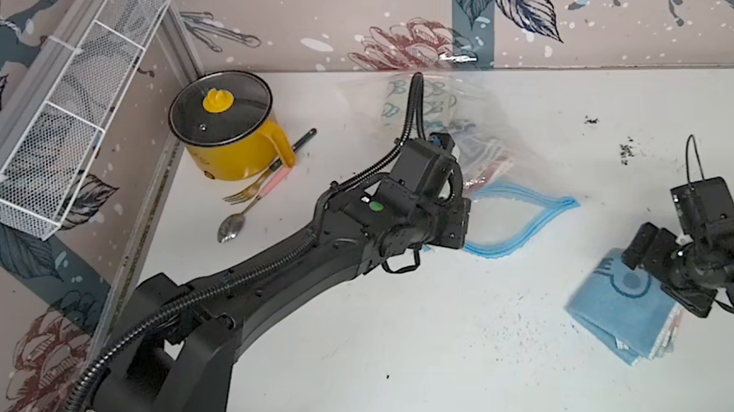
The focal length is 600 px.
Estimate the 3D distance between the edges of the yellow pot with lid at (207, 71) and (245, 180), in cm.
20.3
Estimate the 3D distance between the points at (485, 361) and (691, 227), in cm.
35.7
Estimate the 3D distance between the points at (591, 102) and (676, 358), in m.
0.496
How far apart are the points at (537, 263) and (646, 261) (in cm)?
23.0
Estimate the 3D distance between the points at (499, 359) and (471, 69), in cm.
59.5
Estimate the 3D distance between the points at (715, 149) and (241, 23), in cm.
94.0
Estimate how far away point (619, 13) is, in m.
1.178
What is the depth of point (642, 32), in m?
1.214
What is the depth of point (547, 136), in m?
1.161
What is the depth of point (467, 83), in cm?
122.7
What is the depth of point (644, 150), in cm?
110.9
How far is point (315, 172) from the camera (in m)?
1.077
